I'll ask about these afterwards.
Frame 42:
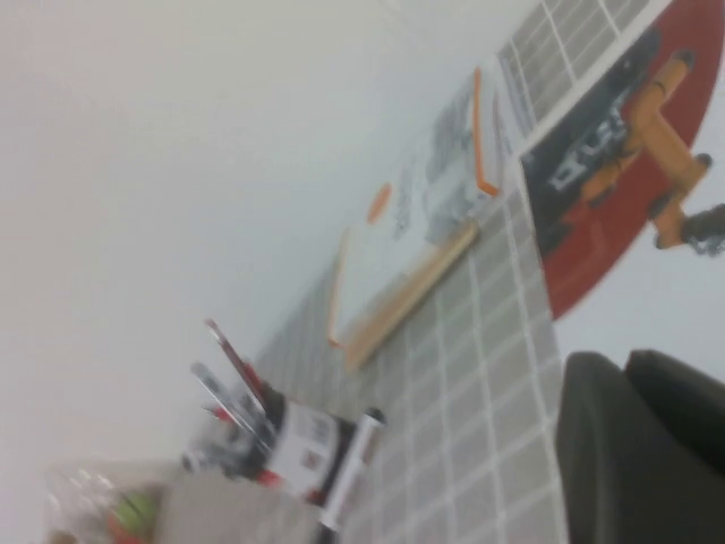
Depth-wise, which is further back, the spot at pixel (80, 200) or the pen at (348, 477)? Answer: the spot at pixel (80, 200)
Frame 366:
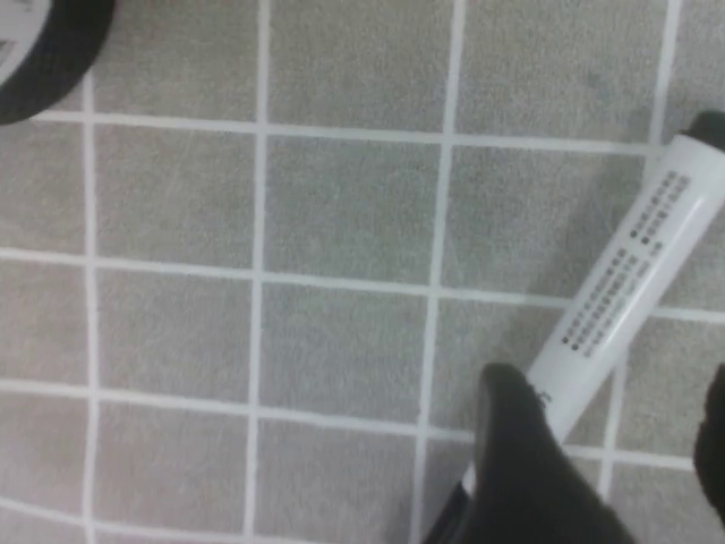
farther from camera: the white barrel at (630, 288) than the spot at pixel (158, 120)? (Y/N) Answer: N
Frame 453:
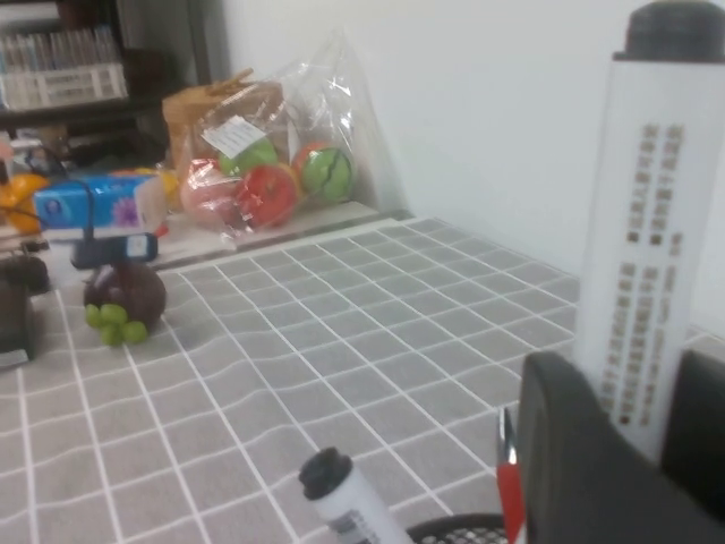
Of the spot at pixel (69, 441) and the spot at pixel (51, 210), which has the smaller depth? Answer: the spot at pixel (69, 441)
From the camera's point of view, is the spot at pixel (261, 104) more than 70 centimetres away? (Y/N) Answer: Y
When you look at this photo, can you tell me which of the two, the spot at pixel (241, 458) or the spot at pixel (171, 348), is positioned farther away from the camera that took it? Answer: the spot at pixel (171, 348)
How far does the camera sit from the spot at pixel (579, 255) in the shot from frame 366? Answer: approx. 17.1 centimetres
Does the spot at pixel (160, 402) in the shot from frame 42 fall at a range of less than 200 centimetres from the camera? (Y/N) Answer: Y
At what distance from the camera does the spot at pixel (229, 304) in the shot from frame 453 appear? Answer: approx. 66.4 centimetres
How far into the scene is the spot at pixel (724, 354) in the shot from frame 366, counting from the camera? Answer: approx. 16.9 centimetres
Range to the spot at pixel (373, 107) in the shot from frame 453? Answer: approx. 100.7 centimetres
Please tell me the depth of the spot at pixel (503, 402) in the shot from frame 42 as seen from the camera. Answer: approx. 45.4 centimetres
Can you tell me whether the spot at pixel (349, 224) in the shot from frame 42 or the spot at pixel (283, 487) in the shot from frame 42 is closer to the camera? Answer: the spot at pixel (283, 487) in the shot from frame 42
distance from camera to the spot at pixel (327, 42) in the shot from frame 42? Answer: approx. 74.7 centimetres
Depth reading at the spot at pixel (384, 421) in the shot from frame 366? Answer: approx. 18.9 centimetres
